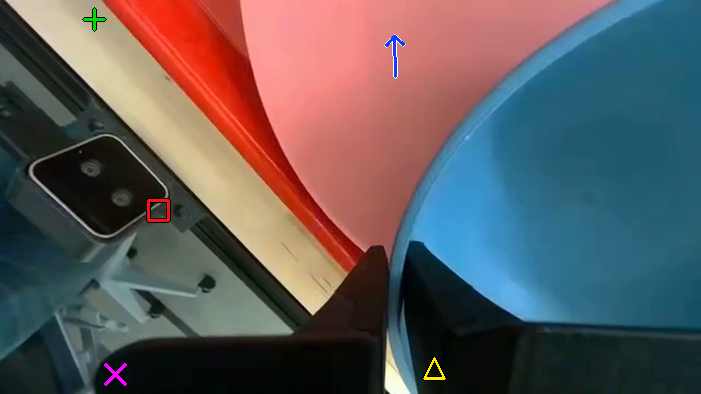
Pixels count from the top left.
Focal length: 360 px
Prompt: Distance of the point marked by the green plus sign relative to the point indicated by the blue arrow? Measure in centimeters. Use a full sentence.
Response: A string stretched from the point indicated by the blue arrow to the point marked by the green plus sign would measure 14 centimeters.

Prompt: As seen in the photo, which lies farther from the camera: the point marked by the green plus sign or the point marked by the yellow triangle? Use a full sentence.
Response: For the point marked by the green plus sign versus the point marked by the yellow triangle, the deeper object is the point marked by the green plus sign.

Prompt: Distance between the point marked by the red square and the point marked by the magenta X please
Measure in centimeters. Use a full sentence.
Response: The distance of the point marked by the red square from the point marked by the magenta X is about 15 centimeters.

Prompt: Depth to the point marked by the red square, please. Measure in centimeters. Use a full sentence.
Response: The estimated depth of the point marked by the red square from the camera is 17 centimeters.

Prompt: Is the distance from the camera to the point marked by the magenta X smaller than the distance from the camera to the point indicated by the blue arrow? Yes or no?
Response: yes

